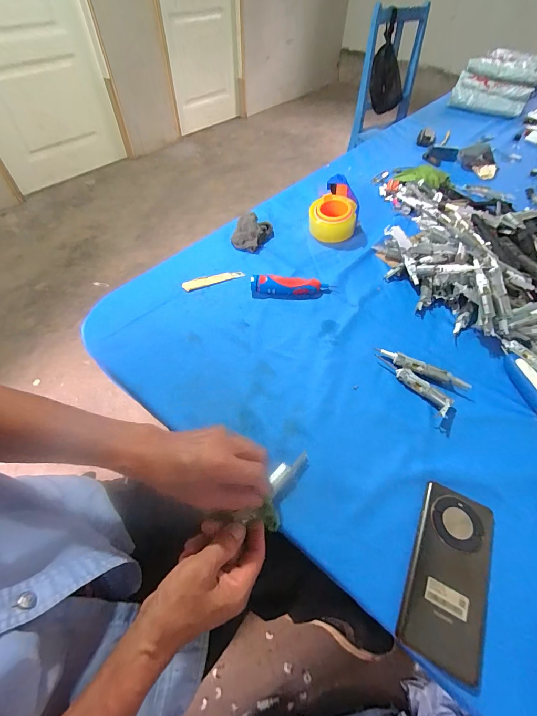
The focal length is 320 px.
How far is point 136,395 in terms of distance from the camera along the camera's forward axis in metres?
0.477

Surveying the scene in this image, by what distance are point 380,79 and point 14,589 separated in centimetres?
195.0

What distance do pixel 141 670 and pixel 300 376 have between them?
35.3 cm

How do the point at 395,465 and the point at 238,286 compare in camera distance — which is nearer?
the point at 395,465

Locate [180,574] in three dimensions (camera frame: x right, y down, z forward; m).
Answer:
(-0.082, 0.203, 0.314)

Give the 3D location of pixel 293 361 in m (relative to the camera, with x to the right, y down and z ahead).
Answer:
(0.040, 0.004, 0.517)

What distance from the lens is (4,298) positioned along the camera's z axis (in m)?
1.430

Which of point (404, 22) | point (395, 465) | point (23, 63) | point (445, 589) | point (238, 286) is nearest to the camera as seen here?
point (445, 589)

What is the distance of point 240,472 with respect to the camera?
329 mm

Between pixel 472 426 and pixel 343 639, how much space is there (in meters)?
0.590

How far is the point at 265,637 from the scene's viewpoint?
82.1 centimetres

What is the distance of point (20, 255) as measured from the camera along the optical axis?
1704 mm

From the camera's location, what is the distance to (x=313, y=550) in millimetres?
366

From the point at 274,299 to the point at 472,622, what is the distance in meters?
0.490

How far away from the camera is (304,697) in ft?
2.444

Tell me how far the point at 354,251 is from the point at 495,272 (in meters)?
0.263

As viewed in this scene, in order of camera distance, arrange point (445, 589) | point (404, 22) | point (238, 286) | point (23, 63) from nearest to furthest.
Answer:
point (445, 589) → point (238, 286) → point (404, 22) → point (23, 63)

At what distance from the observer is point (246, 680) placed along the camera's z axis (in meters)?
0.769

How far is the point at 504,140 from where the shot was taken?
1005 millimetres

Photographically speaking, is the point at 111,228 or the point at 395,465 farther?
the point at 111,228

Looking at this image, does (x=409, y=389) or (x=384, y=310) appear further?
(x=384, y=310)

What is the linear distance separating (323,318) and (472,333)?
252 mm

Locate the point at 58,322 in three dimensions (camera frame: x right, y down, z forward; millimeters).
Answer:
(-894, -157, 1389)
